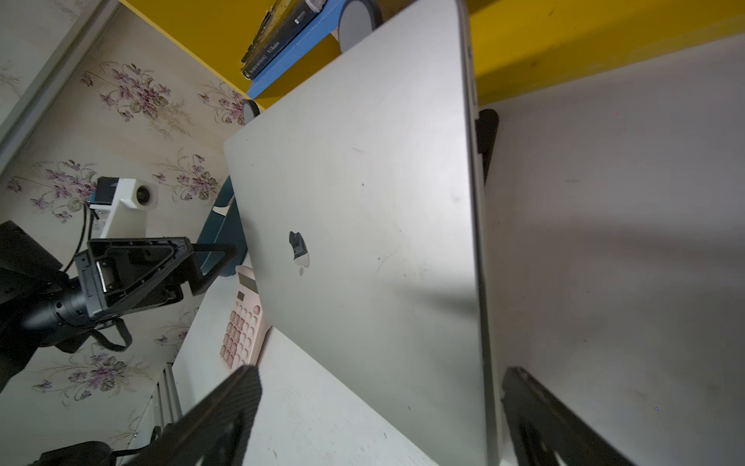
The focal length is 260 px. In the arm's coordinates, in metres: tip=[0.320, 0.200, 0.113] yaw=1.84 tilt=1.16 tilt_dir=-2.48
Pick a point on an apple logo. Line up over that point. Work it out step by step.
Apple logo: pixel (301, 259)
Going straight down, the gripper lands at: (446, 388)
Offset right in the picture ≈ -0.106 m
Offset up in the picture ≈ 0.088 m
Picture right, in the arm's axes = (cos(yaw), sin(yaw)) = (cos(1.84), sin(1.84)) = (-0.266, 0.964)
Picture up, in the arm's axes = (-sin(yaw), cos(yaw)) = (-0.964, -0.266)
Move = offset right * picture right + offset up * picture up = -0.106 * (-0.266, 0.964) + 0.088 * (-0.964, -0.266) = (-0.057, -0.126) m
Goal = tip + move = (0.320, 0.200) + (-0.057, -0.126) = (0.263, 0.074) m
Length of the move = sqrt((-0.057)^2 + (-0.126)^2) = 0.138 m
Already lined up (within 0.02 m)? 0.138 >= 0.02, so no
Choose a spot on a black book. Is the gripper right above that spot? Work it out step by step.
Black book: pixel (254, 55)
Going straight down, the gripper lands at: (446, 388)
Offset right in the picture ≈ -0.178 m
Offset up in the picture ≈ 0.367 m
Picture right, in the arm's axes = (cos(yaw), sin(yaw)) = (cos(1.84), sin(1.84)) = (-0.266, 0.964)
Picture up, in the arm's axes = (-sin(yaw), cos(yaw)) = (-0.964, -0.266)
Move = offset right * picture right + offset up * picture up = -0.178 * (-0.266, 0.964) + 0.367 * (-0.964, -0.266) = (-0.306, -0.269) m
Goal = tip + move = (0.320, 0.200) + (-0.306, -0.269) = (0.014, -0.069) m
Length of the move = sqrt((-0.306)^2 + (-0.269)^2) = 0.407 m
Lined up (within 0.02 m)? 0.407 >= 0.02, so no
